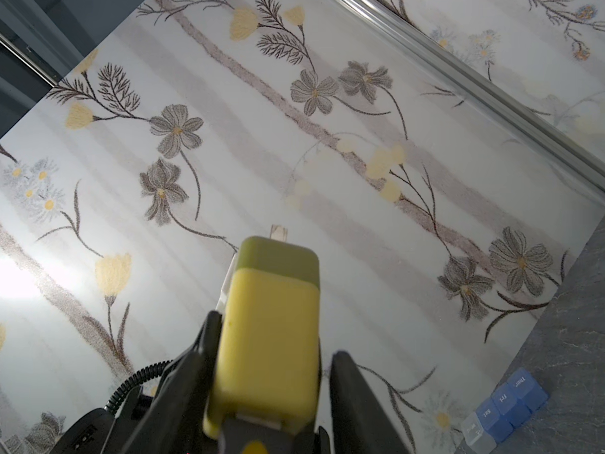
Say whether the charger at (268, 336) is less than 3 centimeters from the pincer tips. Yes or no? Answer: Yes.
